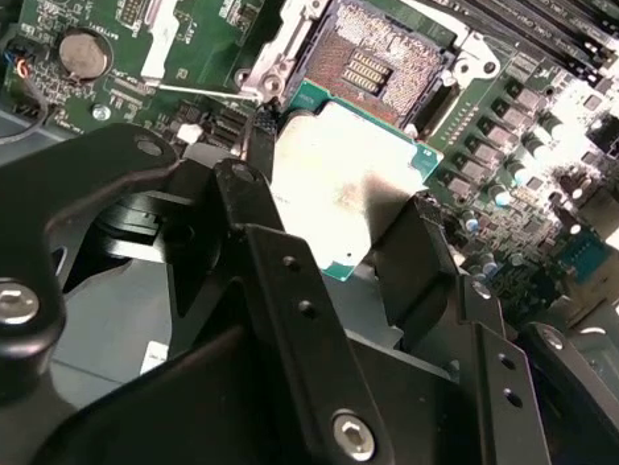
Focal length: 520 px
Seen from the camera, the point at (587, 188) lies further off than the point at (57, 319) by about 0.202 m.
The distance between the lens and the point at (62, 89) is 0.232 m.
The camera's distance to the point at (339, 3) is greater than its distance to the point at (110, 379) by 0.050 m.
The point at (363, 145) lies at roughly 0.153 m from the camera.
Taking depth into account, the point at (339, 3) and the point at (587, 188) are 0.158 m apart.
